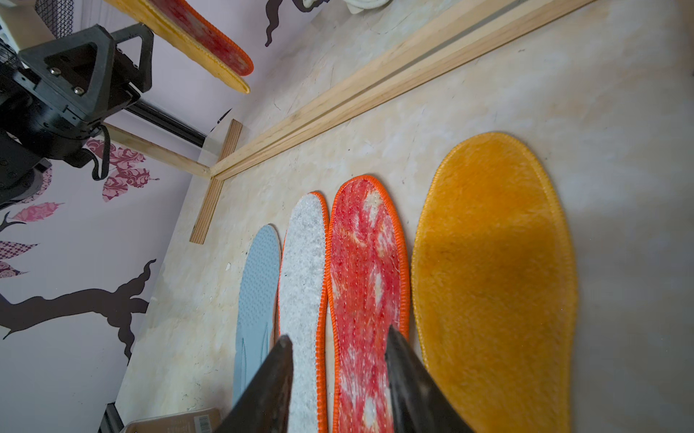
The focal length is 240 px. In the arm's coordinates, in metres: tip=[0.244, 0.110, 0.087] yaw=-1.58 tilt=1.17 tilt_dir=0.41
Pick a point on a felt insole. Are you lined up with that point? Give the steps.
Felt insole: at (304, 262)
Where the gripper would land, going straight down: (423, 352)
Offset right in the picture ≈ -0.110 m
Offset up in the picture ≈ 0.073 m
Picture right, in the arm's axes = (cos(yaw), sin(yaw)) = (cos(-1.58), sin(-1.58)) = (-0.009, -1.000)
Picture up, in the arm's axes = (-sin(yaw), cos(yaw)) = (1.000, -0.009)
Move = offset right × picture right + offset up × picture up = -0.110 × (-0.009, -1.000) + 0.073 × (1.000, -0.009) = (0.074, 0.109) m
Goal = tip + move = (0.244, 0.110) + (0.074, 0.109) = (0.318, 0.219) m
Distance to move = √(0.074² + 0.109²) = 0.132 m
Lined up (within 0.02 m)? 0.132 ≥ 0.02, so no
